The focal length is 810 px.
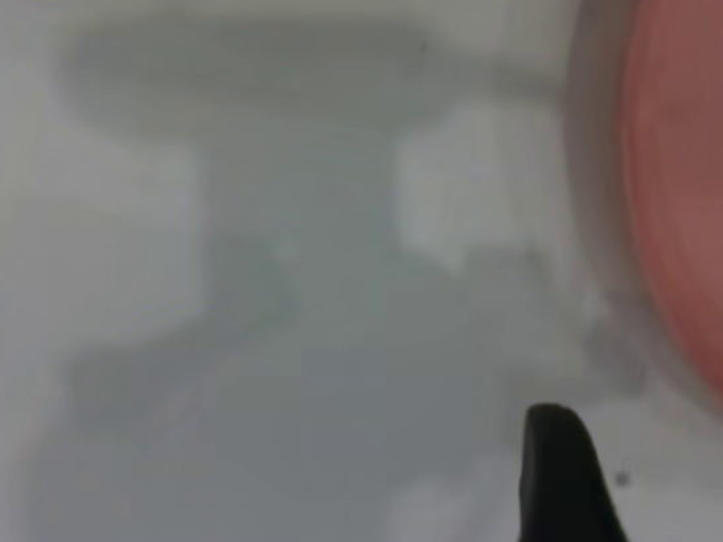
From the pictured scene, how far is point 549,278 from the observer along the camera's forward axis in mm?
215

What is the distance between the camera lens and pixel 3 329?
0.199 m

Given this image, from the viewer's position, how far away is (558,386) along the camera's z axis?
0.220 metres

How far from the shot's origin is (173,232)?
0.201 metres

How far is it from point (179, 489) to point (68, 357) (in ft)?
0.143

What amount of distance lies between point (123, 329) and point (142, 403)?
0.76 inches

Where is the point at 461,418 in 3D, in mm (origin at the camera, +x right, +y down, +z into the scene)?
(27, 40, 217)

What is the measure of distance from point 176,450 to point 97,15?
0.352 ft

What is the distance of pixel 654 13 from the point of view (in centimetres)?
19.8

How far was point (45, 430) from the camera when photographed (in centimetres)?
20.4

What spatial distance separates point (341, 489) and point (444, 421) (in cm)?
3.3

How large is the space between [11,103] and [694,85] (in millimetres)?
164

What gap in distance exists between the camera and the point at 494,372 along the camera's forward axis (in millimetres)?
217

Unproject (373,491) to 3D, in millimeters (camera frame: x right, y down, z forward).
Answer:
(3, 59, 217)

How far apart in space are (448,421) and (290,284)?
57 millimetres

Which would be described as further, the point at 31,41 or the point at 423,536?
the point at 423,536

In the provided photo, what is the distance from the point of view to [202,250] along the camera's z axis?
7.98 inches

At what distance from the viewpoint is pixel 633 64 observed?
20.0cm

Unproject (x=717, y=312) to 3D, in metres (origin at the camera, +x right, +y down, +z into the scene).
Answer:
(0.095, 0.011, 0.214)
